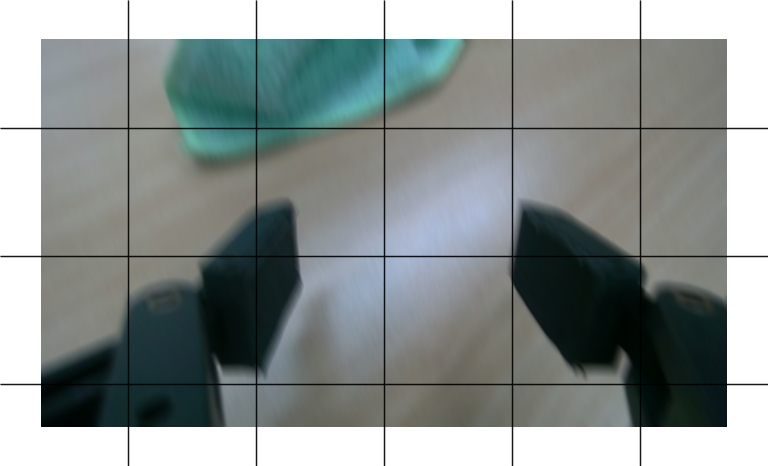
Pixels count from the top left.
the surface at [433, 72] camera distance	18.1 cm.
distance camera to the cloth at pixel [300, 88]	15.8 cm.
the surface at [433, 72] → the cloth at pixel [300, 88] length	6.9 cm.
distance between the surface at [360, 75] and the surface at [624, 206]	13.7 cm.
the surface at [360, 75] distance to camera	17.1 cm.
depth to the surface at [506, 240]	14.7 cm.
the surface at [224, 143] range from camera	15.3 cm.
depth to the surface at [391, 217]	14.9 cm.
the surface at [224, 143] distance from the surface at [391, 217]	8.0 cm.
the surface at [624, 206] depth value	15.7 cm.
